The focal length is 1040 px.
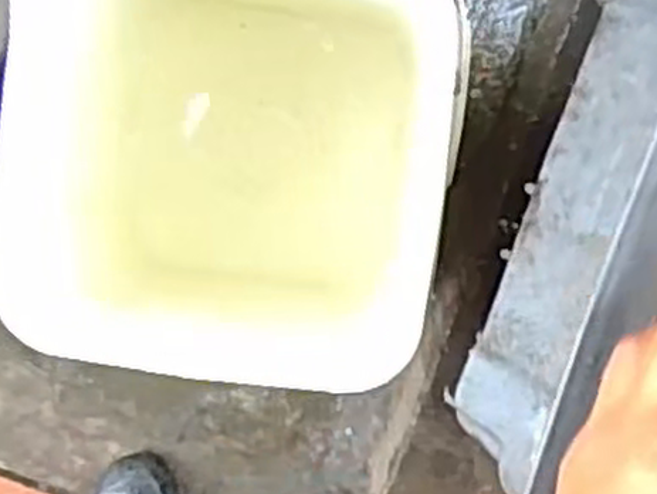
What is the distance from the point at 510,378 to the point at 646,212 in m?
0.161

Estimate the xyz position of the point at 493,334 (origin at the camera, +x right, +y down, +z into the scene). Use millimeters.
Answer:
(89, 47, 563)

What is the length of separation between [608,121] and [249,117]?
1.066 ft

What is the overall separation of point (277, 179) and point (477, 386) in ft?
0.956

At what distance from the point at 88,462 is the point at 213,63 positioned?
0.369 meters

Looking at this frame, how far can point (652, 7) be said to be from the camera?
51.5 centimetres

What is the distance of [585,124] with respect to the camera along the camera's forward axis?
53.5 cm

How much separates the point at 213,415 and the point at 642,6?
0.525 m

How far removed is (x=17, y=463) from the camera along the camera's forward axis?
0.898m

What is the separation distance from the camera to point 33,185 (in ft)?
1.961

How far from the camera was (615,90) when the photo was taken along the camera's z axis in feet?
1.718

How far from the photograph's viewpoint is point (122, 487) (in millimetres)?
876

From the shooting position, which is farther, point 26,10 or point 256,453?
point 256,453

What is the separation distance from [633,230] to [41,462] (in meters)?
0.637

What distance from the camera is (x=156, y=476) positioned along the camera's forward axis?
88.2cm

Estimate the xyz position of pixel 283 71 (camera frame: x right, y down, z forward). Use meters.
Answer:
(-0.033, -0.130, 0.764)

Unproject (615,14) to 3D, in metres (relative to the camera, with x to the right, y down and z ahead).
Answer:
(0.149, -0.120, 0.531)

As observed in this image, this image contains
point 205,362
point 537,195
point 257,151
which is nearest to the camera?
point 537,195

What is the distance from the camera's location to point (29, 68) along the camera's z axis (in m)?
0.586

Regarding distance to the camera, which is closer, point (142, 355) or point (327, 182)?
point (142, 355)

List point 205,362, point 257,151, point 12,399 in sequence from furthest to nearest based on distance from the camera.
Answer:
1. point 12,399
2. point 257,151
3. point 205,362

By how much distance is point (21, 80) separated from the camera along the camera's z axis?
0.583 metres
